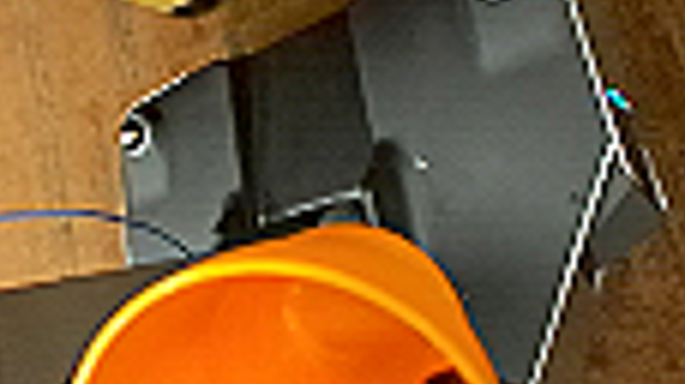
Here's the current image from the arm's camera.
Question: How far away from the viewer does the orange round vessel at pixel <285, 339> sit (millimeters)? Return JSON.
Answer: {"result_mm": 174}

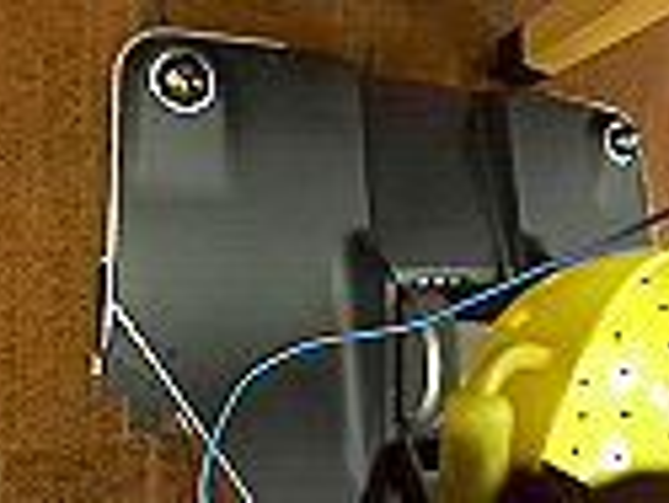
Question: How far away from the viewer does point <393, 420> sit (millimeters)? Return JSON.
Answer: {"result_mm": 409}

